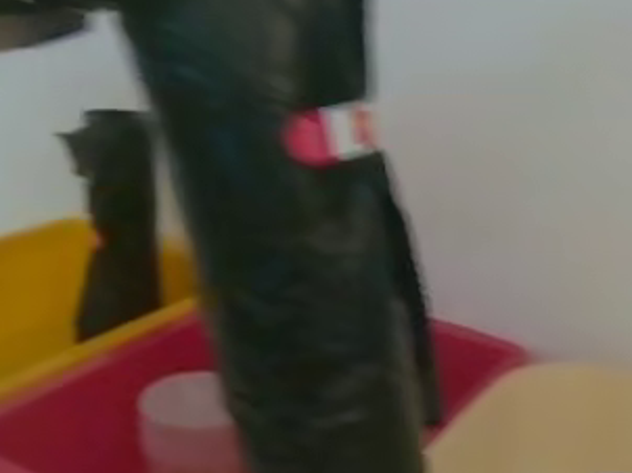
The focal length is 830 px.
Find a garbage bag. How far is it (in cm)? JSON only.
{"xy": [243, 28], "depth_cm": 15.9}
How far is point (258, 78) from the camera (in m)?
0.162
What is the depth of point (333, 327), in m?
0.180
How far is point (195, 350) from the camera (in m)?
0.460
